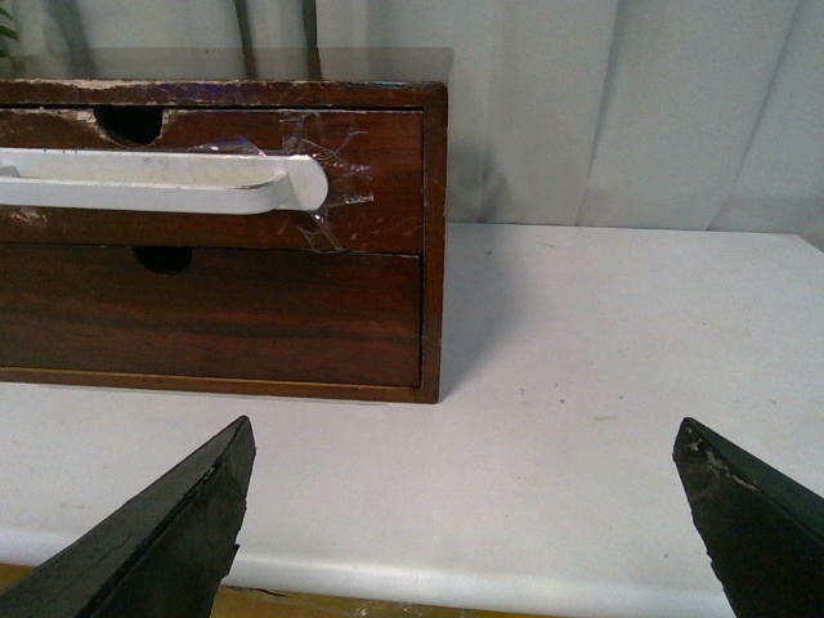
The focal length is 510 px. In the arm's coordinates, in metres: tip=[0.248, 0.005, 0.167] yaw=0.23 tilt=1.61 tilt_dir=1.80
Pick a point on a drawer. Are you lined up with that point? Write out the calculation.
Drawer: pixel (372, 193)
Going straight down, the gripper lands: below the image
Gap right in the image ≈ -0.030 m
Gap up in the image ≈ 0.204 m
Image right, in the arm's axes = (cos(yaw), sin(yaw)) = (cos(0.23), sin(0.23)) = (0.974, 0.228)
Image up, in the arm's axes = (-sin(yaw), cos(yaw)) = (-0.228, 0.974)
Move = gap right * image right + gap up * image up = -0.030 * (0.974, 0.228) + 0.204 * (-0.228, 0.974) = (-0.076, 0.192) m
Goal = tip + move = (0.248, 0.005) + (-0.076, 0.192) = (0.172, 0.197) m
Distance to move = sqrt((-0.076)^2 + 0.192^2) = 0.206 m
Lined up (within 0.02 m)? 0.206 >= 0.02, so no
